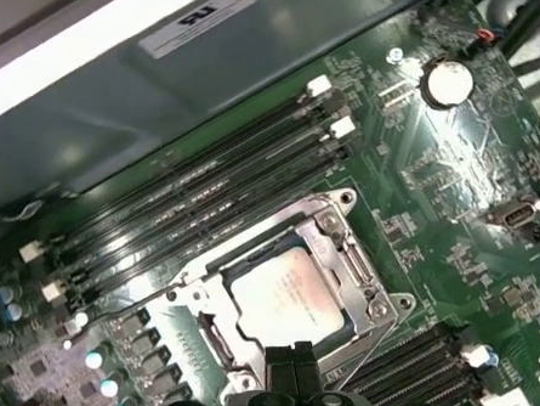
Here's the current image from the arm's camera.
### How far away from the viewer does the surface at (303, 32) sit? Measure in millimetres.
175 mm

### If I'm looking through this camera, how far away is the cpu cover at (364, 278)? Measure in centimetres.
22.1 cm

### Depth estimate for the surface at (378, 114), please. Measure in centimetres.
22.3 cm

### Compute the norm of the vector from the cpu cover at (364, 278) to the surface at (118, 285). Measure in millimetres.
115 mm

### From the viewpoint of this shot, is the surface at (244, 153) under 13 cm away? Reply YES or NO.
NO

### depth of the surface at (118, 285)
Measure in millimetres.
229 mm

